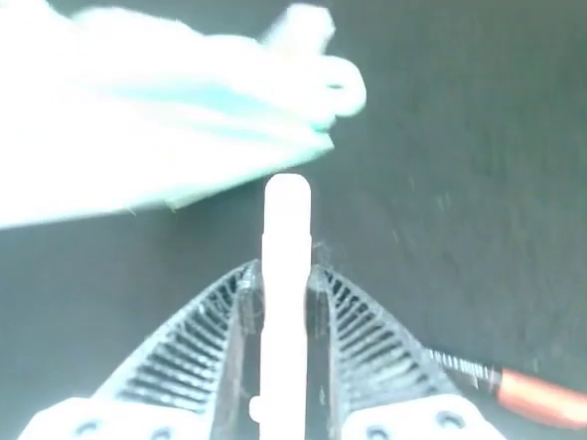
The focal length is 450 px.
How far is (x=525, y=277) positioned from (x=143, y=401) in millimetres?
213

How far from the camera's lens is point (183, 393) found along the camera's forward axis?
0.088 metres

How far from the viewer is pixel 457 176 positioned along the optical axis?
25.3 centimetres

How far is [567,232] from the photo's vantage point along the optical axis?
0.763 ft

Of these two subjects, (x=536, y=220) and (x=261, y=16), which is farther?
(x=261, y=16)

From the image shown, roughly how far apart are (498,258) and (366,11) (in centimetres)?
17.3

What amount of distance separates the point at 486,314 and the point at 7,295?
0.314m

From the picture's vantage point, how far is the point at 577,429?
0.694 ft

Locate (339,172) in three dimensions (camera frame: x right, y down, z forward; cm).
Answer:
(2.8, -2.9, 27.1)

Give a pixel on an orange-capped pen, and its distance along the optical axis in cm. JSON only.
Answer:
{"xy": [511, 389], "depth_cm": 22.3}

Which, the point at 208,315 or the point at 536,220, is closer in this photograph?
the point at 208,315

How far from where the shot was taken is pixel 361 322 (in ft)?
0.358

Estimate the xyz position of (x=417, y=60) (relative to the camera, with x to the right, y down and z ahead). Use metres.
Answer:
(0.076, -0.097, 0.269)

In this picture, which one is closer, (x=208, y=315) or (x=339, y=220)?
(x=208, y=315)

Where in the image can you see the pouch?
[134,125]

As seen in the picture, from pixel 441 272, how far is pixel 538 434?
0.090 m

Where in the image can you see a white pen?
(286,225)

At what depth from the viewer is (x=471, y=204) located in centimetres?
25.0

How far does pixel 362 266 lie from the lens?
0.259m

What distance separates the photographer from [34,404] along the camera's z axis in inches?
11.72
